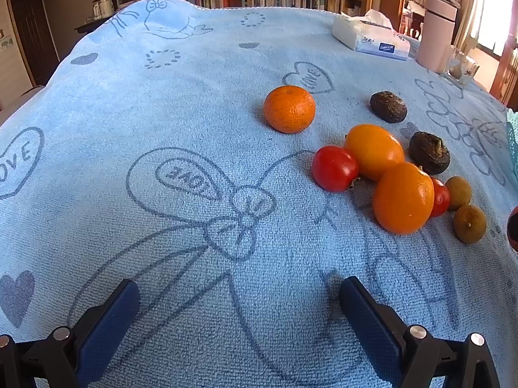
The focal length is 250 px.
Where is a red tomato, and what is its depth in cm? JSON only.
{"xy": [336, 169], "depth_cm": 13.3}
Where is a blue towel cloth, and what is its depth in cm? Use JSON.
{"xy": [146, 167], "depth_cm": 16.0}
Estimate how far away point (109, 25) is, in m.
0.261
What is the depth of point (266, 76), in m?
0.238
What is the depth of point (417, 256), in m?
0.114
